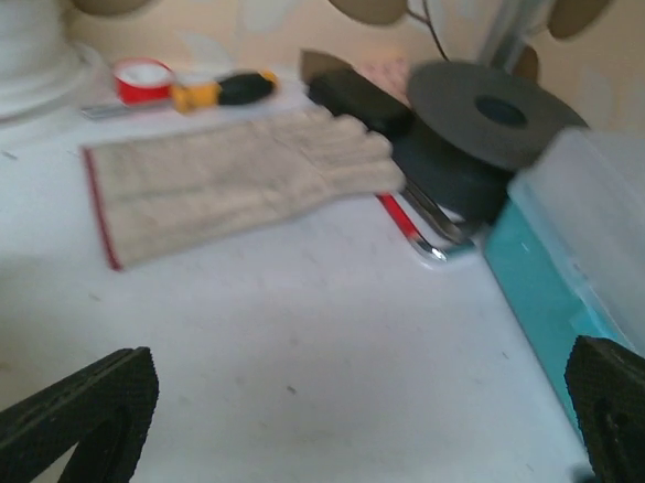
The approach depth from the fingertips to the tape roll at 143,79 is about 33.7 cm.
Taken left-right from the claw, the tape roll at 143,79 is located 19.9 cm left.
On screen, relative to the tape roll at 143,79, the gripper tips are lower.
